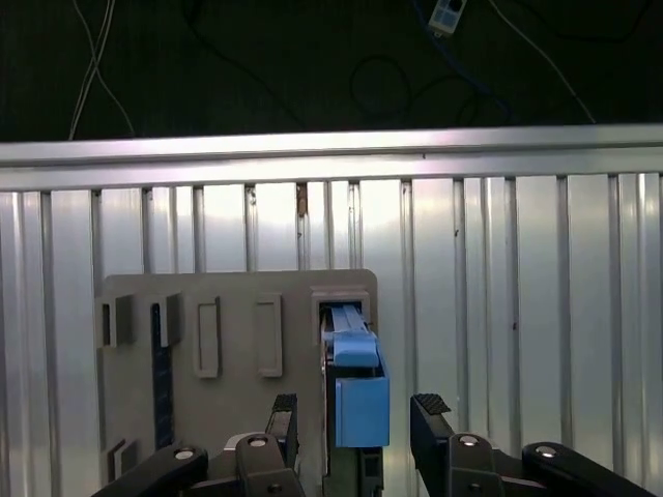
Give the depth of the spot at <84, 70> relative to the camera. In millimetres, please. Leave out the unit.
1158
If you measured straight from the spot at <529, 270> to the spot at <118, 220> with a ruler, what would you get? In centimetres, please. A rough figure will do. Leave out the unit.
32
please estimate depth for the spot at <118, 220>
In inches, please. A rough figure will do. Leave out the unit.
12
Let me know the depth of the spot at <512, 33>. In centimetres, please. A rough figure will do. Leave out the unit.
114
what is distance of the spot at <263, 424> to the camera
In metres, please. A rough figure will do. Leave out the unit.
0.31
